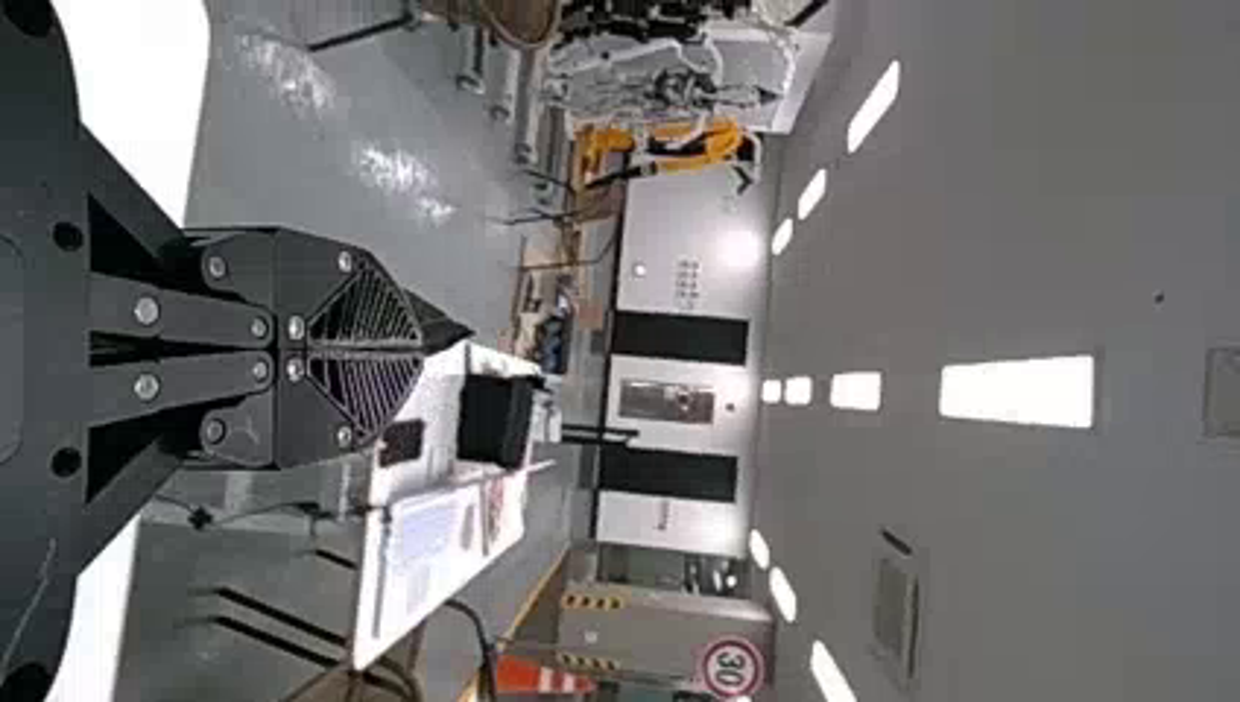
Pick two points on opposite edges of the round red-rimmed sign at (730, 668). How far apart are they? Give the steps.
Physical span ≈ 47.8 cm
Edges: (700, 668), (764, 668)
Span in the image = 764 − 700 = 64 px
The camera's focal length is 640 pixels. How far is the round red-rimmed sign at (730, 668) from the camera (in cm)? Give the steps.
Distance from the camera = focal length × physical span ÷ span in the image = 640 × 47.8 ÷ 64 = 478.0 cm
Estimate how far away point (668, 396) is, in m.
8.410
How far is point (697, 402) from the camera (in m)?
8.402
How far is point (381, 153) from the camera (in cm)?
248.6
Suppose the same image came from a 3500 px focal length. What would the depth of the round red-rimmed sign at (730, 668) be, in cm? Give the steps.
Distance from the camera = focal length × physical span ÷ span in the image = 3500 × 47.8 ÷ 64 = 2614.1 cm
